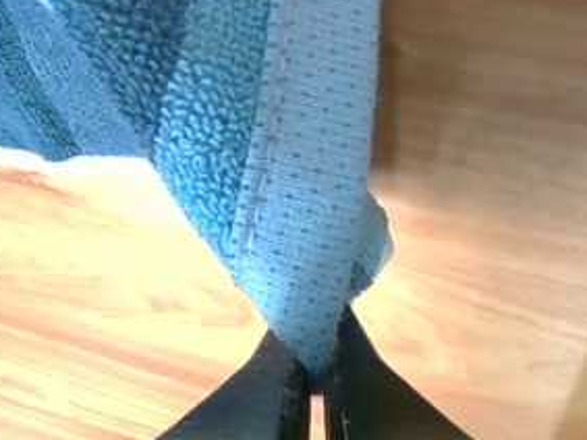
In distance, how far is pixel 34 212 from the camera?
8.99 inches

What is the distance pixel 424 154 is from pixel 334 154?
2.39 inches

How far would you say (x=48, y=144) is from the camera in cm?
19.3

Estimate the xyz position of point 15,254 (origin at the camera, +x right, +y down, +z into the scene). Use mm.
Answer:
(-84, 10, 248)

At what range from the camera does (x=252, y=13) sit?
0.105m

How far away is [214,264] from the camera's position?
0.704 feet

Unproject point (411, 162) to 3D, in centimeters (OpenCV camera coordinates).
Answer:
(2.5, -1.2, 16.7)

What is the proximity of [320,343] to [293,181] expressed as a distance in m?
0.024

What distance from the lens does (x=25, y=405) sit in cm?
32.5

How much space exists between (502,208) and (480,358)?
0.173 ft

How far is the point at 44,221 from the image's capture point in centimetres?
23.0

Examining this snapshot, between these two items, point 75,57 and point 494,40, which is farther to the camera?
point 75,57

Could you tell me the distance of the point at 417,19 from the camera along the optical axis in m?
0.143

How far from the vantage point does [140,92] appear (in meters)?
0.105

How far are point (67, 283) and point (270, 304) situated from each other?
0.503 feet

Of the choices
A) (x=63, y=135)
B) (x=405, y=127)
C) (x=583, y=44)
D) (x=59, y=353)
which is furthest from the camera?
(x=59, y=353)

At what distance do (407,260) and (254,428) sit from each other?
107 millimetres

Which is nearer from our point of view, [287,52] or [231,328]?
[287,52]

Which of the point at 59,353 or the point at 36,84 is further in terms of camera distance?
the point at 59,353

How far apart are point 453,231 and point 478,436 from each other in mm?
80

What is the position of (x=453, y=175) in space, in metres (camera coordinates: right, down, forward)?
(0.033, -0.009, 0.165)

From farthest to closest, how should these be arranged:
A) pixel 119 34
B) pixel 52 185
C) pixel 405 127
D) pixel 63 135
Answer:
pixel 52 185 > pixel 63 135 > pixel 405 127 > pixel 119 34

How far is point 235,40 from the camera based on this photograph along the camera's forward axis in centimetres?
10.5
